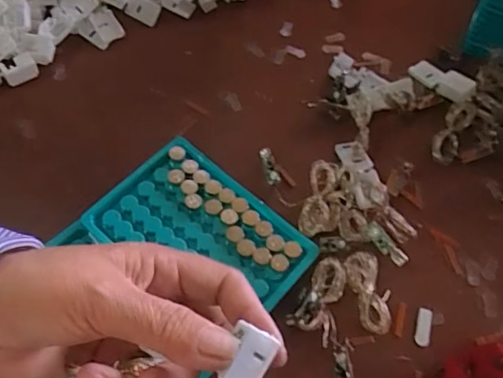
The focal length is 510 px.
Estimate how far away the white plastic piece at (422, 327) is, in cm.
32.4
